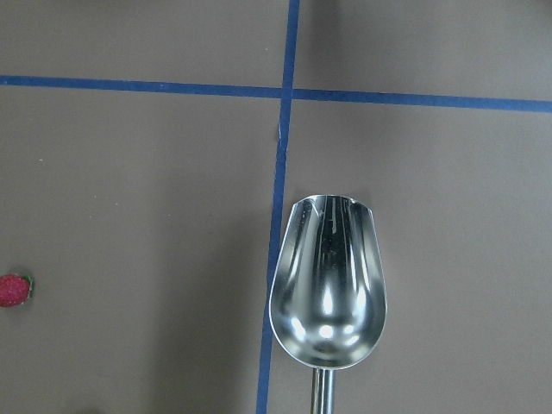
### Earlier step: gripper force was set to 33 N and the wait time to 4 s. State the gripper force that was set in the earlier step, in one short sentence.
The gripper force was set to 33 N.

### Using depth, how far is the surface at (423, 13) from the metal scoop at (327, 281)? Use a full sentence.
Measured point to point, the surface at (423, 13) and the metal scoop at (327, 281) are 26.4 centimetres apart.

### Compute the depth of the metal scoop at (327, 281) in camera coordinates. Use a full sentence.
Looking through the camera, the metal scoop at (327, 281) is about 35.1 centimetres away.

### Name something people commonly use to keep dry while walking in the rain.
An umbrella

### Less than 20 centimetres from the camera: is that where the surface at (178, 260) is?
No.

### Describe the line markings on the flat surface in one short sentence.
Thin blue lines cross each other on the plain greyish surface.

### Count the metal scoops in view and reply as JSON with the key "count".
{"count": 1}

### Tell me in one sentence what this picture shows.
A shiny metal scoop lies on a greyish surface marked with blue lines, with a small red object near the left edge.

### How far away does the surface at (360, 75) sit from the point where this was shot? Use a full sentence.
The surface at (360, 75) has a depth from the camera of 37.5 centimetres.

